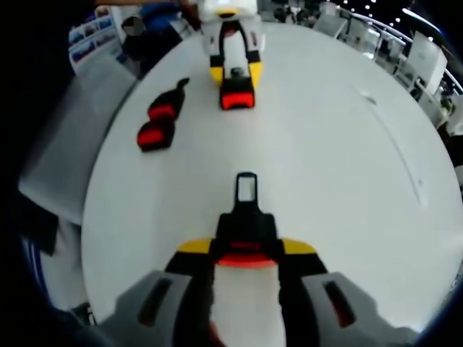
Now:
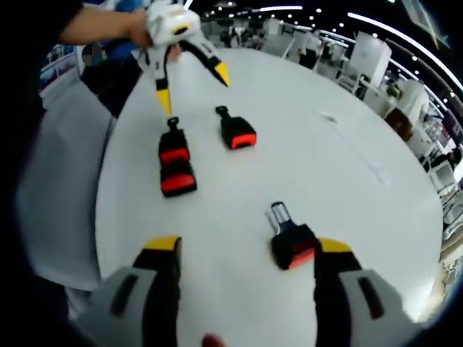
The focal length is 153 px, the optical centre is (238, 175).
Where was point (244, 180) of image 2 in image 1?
[222, 143]
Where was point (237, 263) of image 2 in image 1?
[173, 233]
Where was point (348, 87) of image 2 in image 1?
[403, 85]
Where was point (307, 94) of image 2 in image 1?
[349, 71]
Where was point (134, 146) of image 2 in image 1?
[143, 105]
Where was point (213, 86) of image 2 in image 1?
[241, 51]
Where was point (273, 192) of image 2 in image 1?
[250, 164]
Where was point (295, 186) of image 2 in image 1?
[286, 163]
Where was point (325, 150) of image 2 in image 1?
[351, 130]
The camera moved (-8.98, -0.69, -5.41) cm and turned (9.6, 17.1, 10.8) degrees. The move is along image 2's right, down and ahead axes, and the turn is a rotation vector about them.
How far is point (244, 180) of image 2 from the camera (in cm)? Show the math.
In image 1: (222, 143)
Lens distortion: small
With the camera's turn undone = (222, 143) rotated by (-9.6, -17.1, -10.8) degrees = (170, 176)
Parallax in x = 170 - 244 = -74 px
Pixels from centre = 170 - 238 = -68 px
Depth = (focal length * move right - pixels from centre * move ahead) / parallax = (153 * (-8.98) - (-68) * (-5.41)) / (-74) = (-1373.94 - 367.88) / (-74) = -1741.82 / (-74) = 23.5 cm
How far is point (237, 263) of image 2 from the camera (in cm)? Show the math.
In image 1: (173, 233)
Lens distortion: too large to triangulate
Depth ~ 16.0 cm
